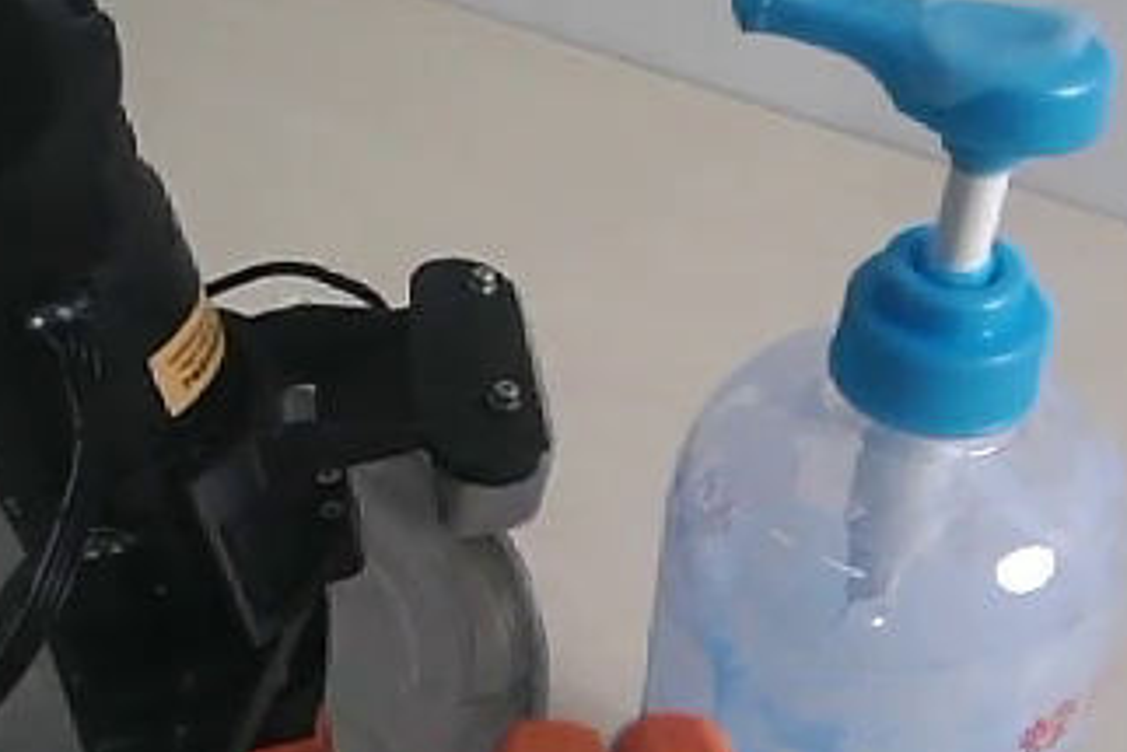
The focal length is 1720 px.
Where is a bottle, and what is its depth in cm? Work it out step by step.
Location: (890, 617)
Edges: (678, 461), (1126, 520)
Apparent size = sqrt((1126 - 678)**2 + (520 - 461)**2) = 452 px
Real size ~ 8.2 cm
Depth = focal length * real size / apparent size = 1720 * 8.2 / 452 = 31.2 cm
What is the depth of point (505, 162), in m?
0.71
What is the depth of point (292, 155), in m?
0.70
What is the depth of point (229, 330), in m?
0.36
